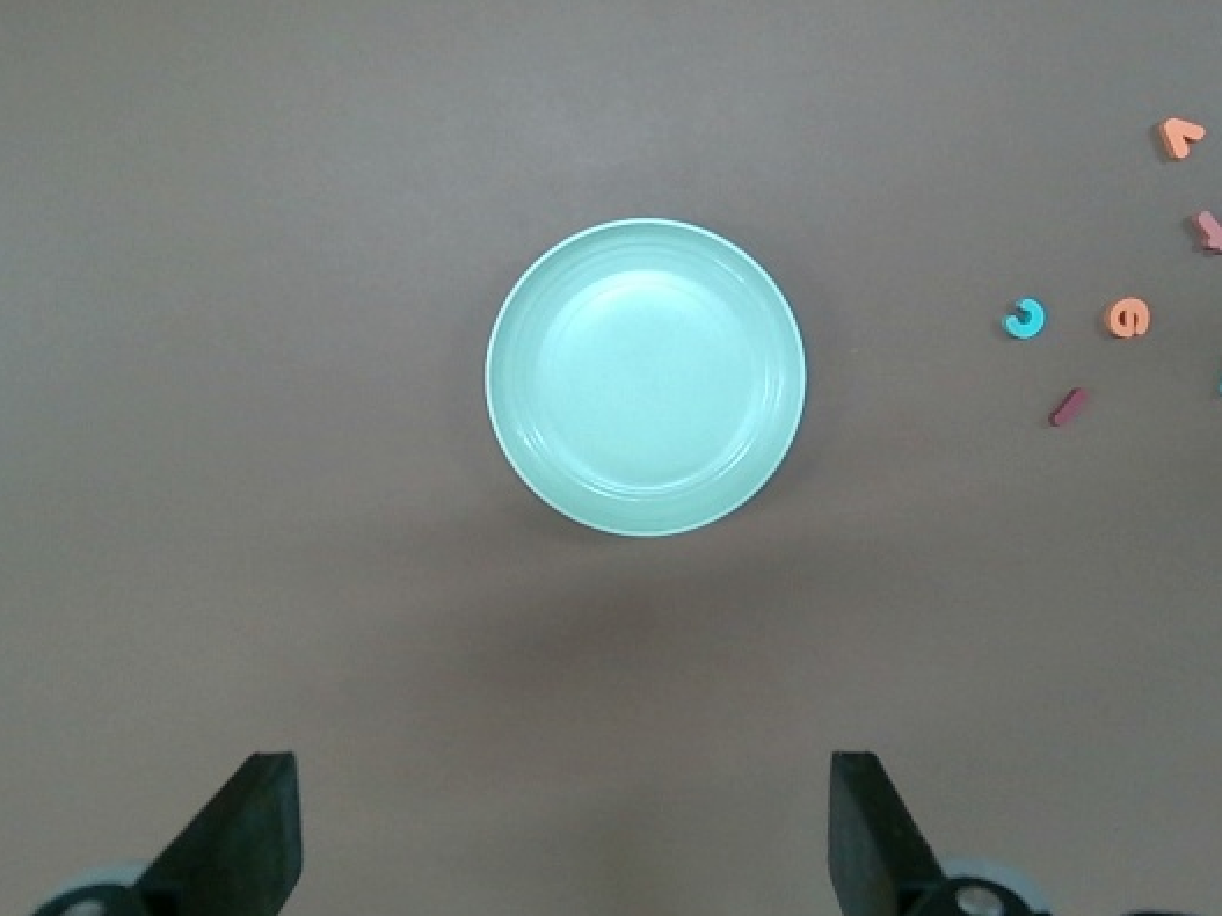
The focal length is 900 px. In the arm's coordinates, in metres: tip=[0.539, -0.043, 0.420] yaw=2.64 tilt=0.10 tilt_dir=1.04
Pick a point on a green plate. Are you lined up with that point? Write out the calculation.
Green plate: at (645, 351)
Spot straight below the gripper: (609, 407)
Error right in the image ≈ 0.024 m
Error up in the image ≈ 0.035 m
Image right, in the arm's axes = (cos(yaw), sin(yaw)) = (cos(2.64), sin(2.64)) = (-0.877, 0.481)
Image up, in the arm's axes = (-sin(yaw), cos(yaw)) = (-0.481, -0.877)
Move = error right * image right + error up * image up = 0.024 * (-0.877, 0.481) + 0.035 * (-0.481, -0.877) = (-0.038, -0.019) m
New position = tip + move = (0.539, -0.043) + (-0.038, -0.019) = (0.501, -0.062) m
Length of the move = sqrt((-0.038)^2 + (-0.019)^2) = 0.042 m
Lined up (within 0.02 m)? 0.042 >= 0.02, so no
